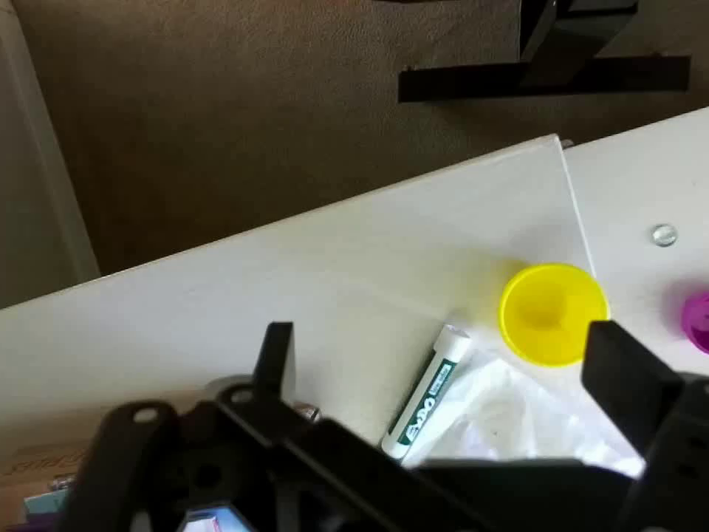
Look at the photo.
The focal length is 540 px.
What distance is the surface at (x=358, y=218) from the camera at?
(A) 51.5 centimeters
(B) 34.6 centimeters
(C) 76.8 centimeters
B
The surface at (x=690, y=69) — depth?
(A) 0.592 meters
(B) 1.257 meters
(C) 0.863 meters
B
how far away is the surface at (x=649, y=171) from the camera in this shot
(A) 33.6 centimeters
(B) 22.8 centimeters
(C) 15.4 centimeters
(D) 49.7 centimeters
D
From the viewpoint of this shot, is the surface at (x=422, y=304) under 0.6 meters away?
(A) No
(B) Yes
B
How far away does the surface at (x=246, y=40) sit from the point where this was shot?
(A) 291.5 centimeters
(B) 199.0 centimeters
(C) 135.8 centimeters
C
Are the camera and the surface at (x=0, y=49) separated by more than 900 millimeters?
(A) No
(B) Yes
B
